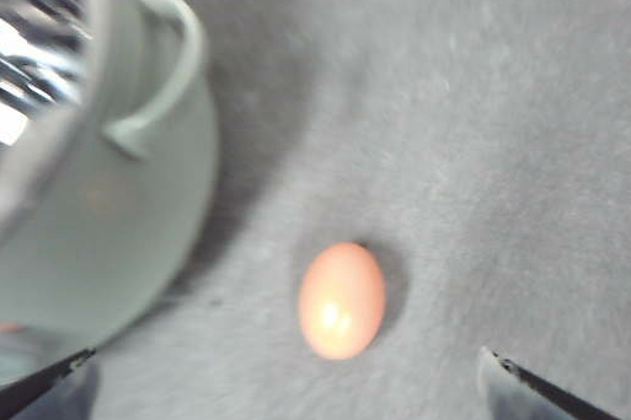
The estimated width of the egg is 1.7 in.
